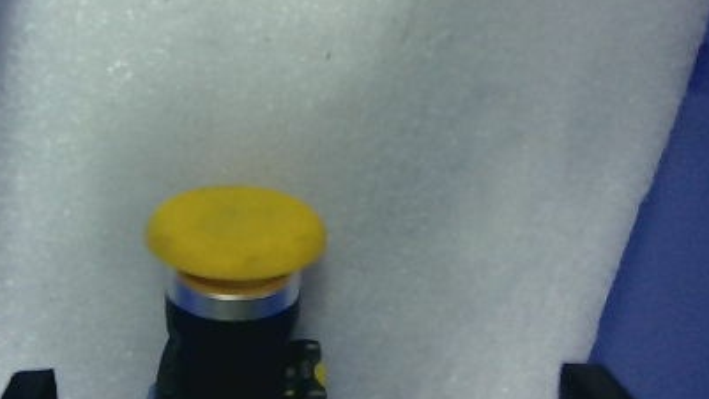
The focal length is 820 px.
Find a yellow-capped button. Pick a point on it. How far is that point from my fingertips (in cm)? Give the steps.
Where the fingertips would meet: at (301, 388), depth ≈ 16.0 cm
Yellow-capped button: at (216, 232), depth ≈ 17.1 cm
Ahead = object depth - fingertip depth = 17.1 - 16.0 = 1.1 cm
Right of the fingertips ≈ -1.7 cm
Down from the fingertips ≈ -2.9 cm
Distance = √(ahead² + right² + down²) = √(1.1² + (-1.7)² + (-2.9)²) = 3.5 cm
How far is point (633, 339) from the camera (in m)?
0.186
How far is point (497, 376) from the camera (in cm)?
20.2
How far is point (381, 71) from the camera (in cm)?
19.1
